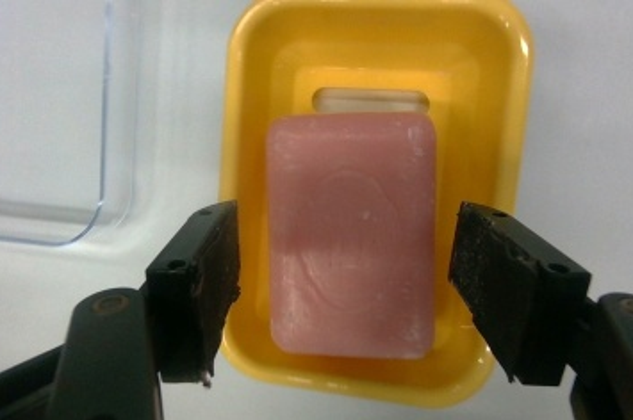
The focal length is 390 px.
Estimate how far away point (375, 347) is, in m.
0.120
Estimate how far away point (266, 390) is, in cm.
17.1
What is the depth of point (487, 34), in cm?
11.5
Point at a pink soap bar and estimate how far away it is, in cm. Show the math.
Position in the image: (348, 159)
Edge pixels: (351, 114), (351, 355)
Size in the image = 355 − 114 = 241 px
Real size ≈ 7.5 cm
Distance = focal length × real size ÷ size in the image = 390 × 7.5 ÷ 241 = 12.1 cm
